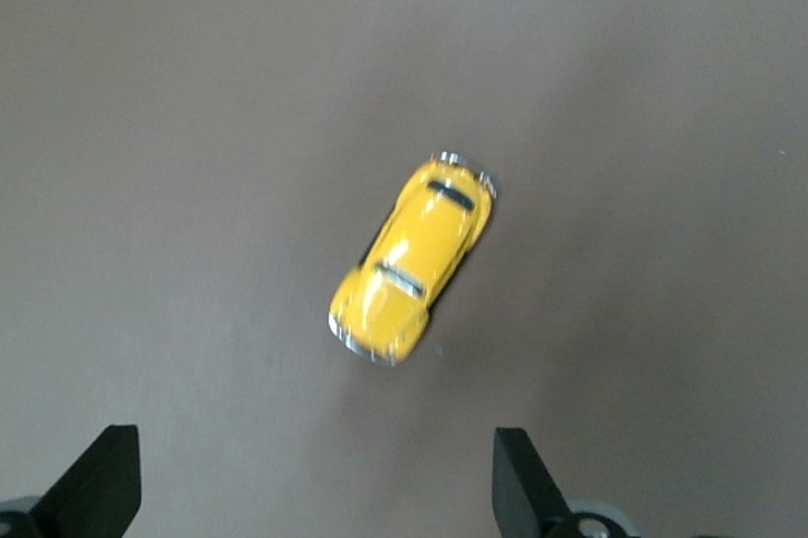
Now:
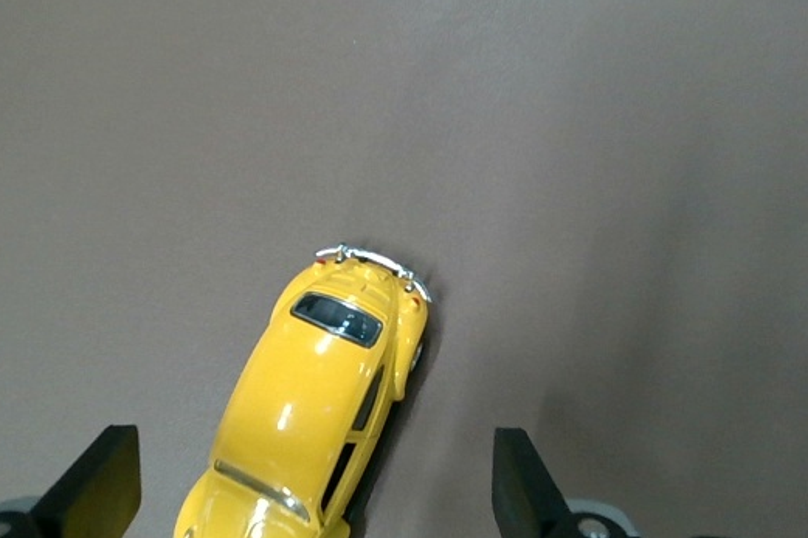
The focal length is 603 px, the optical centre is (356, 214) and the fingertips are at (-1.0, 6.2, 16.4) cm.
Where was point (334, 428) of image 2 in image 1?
[445, 252]
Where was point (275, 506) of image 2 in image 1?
[401, 287]
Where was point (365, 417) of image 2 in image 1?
[457, 254]
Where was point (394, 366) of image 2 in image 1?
[474, 230]
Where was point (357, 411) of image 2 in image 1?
[457, 248]
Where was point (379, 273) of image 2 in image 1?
[468, 175]
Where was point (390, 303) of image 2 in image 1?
[476, 193]
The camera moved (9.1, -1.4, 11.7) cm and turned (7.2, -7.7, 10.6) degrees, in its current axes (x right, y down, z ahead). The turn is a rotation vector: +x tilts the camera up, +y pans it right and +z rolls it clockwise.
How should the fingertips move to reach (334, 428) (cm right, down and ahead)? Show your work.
Match in image 1: (445, 252)
Lens distortion: small
With the camera's turn undone = (445, 252) rotated by (-7.2, 7.7, -10.6) degrees = (545, 305)
Disparity in x = 545 - 334 = 211 px
Pixels from centre = 545 - 356 = 189 px
Depth = (focal length * move right - pixels from centre * move ahead) / disparity = (603 * 9.1 - 189 * 11.7) / 211 = (5487.3 - 2211.3) / 211 = 3276 / 211 = 15.5 cm
Right of the camera = (x - centre x) * depth / focal length = (334 - 356) * 15.5 / 603 = -0.6 cm
Down from the camera = (y - centre y) * depth / focal length = (428 - 214) * 15.5 / 603 = 5.5 cm
From the fingertips = (right, down, depth) - fingertips = (-0.6, 5.5, 15.5) - (-1.0, 6.2, 16.4) = (0.4, -0.7, -0.9) cm
Is that point where the fingertips would close? yes
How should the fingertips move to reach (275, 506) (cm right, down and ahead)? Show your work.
Match in image 1: (401, 287)
Lens distortion: small
With the camera's turn undone = (401, 287) rotated by (-7.2, 7.7, -10.6) degrees = (506, 350)
Disparity in x = 506 - 275 = 231 px
Pixels from centre = 506 - 356 = 150 px
Depth = (focal length * move right - pixels from centre * move ahead) / disparity = (603 * 9.1 - 150 * 11.7) / 231 = (5487.3 - 1755) / 231 = 3732.3 / 231 = 16.2 cm
Right of the camera = (x - centre x) * depth / focal length = (275 - 356) * 16.2 / 603 = -2.2 cm
Down from the camera = (y - centre y) * depth / focal length = (506 - 214) * 16.2 / 603 = 7.8 cm
From the fingertips = (right, down, depth) - fingertips = (-2.2, 7.8, 16.2) - (-1.0, 6.2, 16.4) = (-1.2, 1.6, -0.2) cm
Is that point where the fingertips would close? maybe
